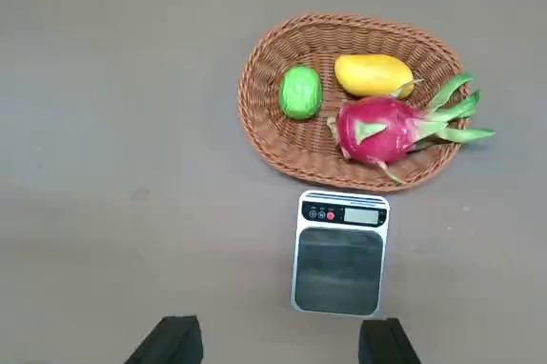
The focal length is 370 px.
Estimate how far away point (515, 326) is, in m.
0.630
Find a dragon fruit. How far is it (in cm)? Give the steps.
Location: (375, 130)
Opposite edges: (343, 154), (477, 103)
Apparent size = sqrt((477 - 343)^2 + (154 - 103)^2) = 143 px
True size ≈ 20.2 cm
Distance = focal length * true size / apparent size = 370 * 20.2 / 143 = 52.3 cm
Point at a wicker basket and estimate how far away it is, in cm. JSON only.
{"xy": [299, 149], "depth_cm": 60.6}
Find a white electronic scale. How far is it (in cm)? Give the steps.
Location: (341, 227)
Opposite edges: (334, 312), (345, 194)
Apparent size = sqrt((345 - 334)^2 + (312 - 194)^2) = 119 px
True size ≈ 20.0 cm
Distance = focal length * true size / apparent size = 370 * 20.0 / 119 = 62.2 cm
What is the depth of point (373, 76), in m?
0.538
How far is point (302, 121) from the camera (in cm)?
60.5
